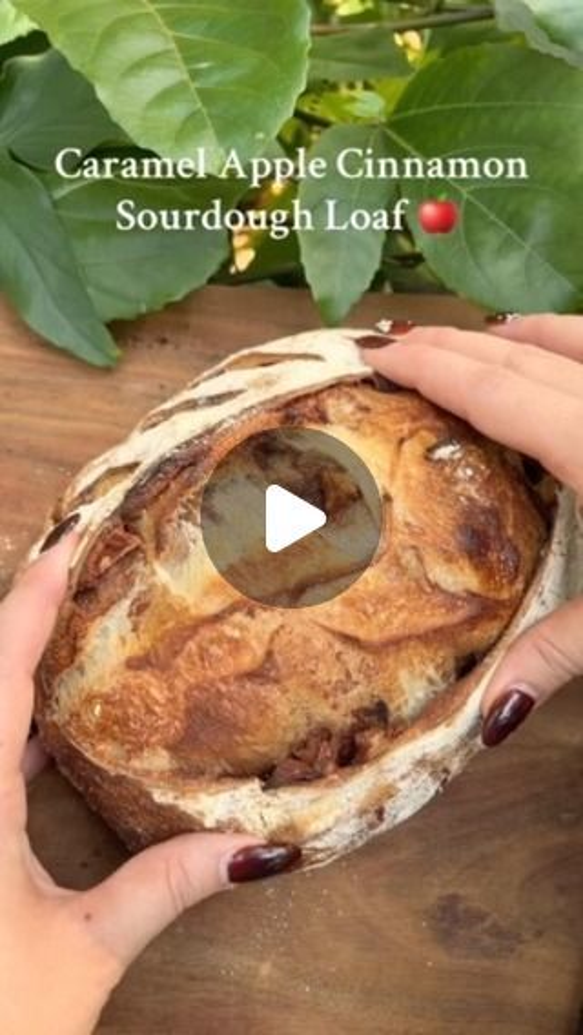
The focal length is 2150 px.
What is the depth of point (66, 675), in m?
0.757
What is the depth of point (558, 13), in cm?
76.8
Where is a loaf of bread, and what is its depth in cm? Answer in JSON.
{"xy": [288, 675], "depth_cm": 73.9}
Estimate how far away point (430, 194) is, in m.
0.840
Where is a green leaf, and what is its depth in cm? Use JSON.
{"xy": [343, 246], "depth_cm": 83.7}
